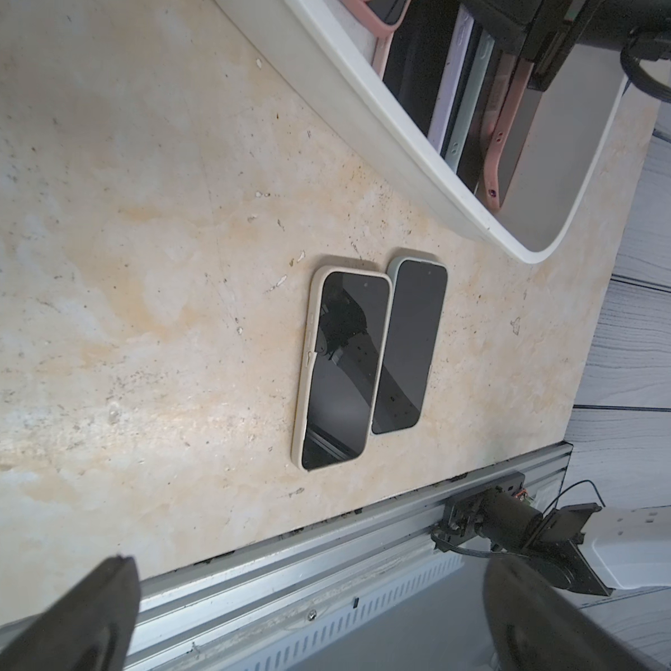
Query: How far ahead of your fingertips is the white-edged phone at (348, 294), counting only the way the gripper faces? Answer in cm. Round it. Answer in JSON.
Result: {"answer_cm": 20}
Query: side-to-side offset of the white-edged phone at (348, 294) from fingertips
Answer in cm. Round it. Answer in JSON. Count left as positive.
Result: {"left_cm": -4}
